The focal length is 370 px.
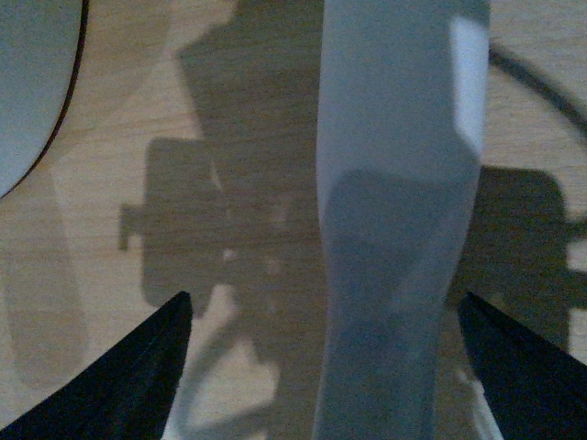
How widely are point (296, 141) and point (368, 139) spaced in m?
0.06

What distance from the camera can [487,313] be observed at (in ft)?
0.30

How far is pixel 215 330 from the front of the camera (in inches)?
5.49

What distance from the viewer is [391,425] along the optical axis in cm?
7.9

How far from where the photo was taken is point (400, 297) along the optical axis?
0.08 m

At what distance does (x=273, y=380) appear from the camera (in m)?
0.13

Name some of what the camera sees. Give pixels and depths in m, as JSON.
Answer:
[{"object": "long white handle", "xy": [395, 183], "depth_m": 0.079}]

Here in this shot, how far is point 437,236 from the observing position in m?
0.08

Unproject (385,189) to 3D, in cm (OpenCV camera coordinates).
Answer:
(2.0, -0.8, 8.0)

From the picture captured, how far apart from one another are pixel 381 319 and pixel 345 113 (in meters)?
0.05

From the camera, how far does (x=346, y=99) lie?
8.5 centimetres

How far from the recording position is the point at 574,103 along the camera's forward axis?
115 millimetres

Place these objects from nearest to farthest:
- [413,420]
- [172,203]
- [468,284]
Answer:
[413,420] < [468,284] < [172,203]

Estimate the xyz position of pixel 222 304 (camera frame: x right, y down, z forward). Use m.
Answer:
(-0.027, 0.031, 0.140)

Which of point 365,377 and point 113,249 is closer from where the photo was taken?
point 365,377

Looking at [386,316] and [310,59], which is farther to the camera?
[310,59]

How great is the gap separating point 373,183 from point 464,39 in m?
0.04
